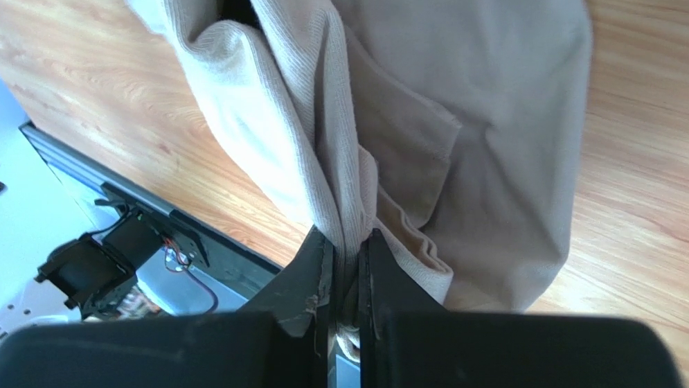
The spot at (x=80, y=79) appears at a camera distance of 45.5cm.
The spot at (x=174, y=163) sits 46.6cm from the camera.
The range from the camera to the spot at (x=430, y=113) is 20.0cm.
Relative to the camera, the spot at (x=17, y=358) sits at a depth of 3.3cm.
From the look of it, the spot at (x=78, y=72) is 44.8cm from the camera.
